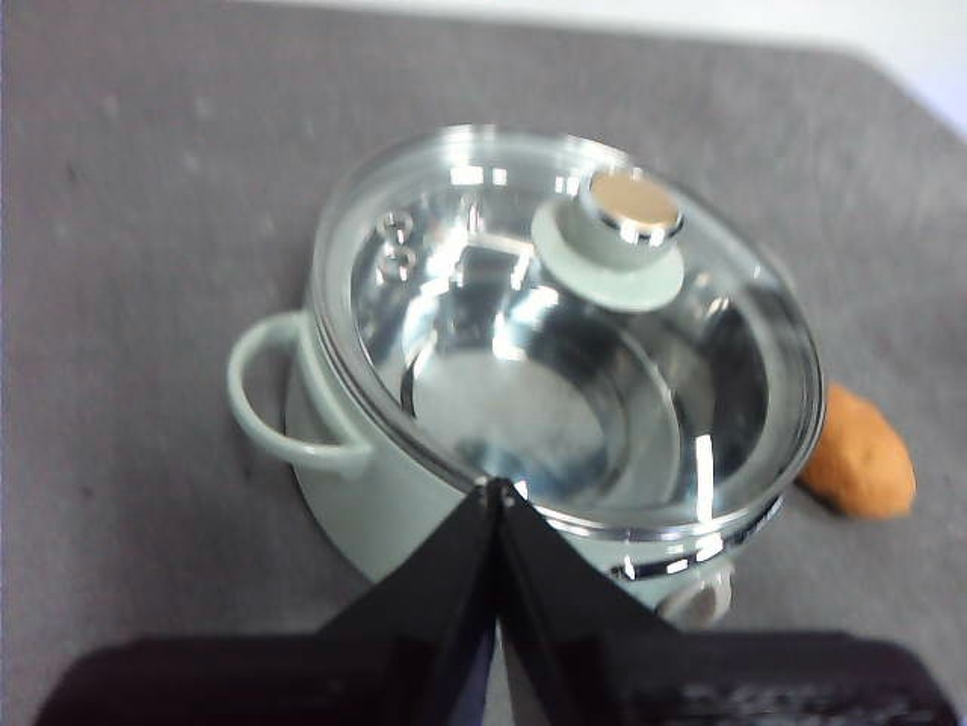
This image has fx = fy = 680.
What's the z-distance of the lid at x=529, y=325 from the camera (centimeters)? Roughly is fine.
I'd say 42 cm.
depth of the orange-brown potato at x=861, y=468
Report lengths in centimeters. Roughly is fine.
About 44 cm.
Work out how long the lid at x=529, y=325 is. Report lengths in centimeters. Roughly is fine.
23 cm end to end.
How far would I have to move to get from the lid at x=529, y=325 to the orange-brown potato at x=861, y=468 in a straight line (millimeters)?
About 231 mm.
